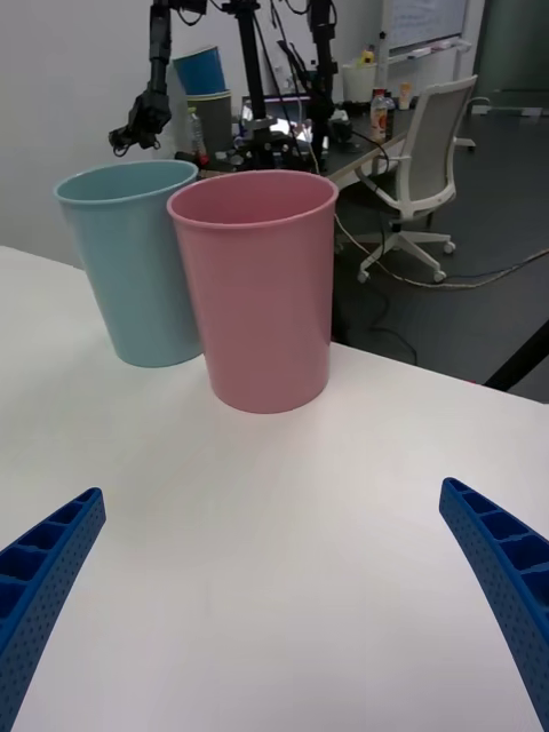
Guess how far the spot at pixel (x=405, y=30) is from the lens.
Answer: Depth: 3.02 m.
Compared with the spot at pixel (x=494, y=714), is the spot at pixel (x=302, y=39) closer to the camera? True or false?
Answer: false
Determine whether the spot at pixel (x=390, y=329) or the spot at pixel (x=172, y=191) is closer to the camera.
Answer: The nearer one is the spot at pixel (x=172, y=191).
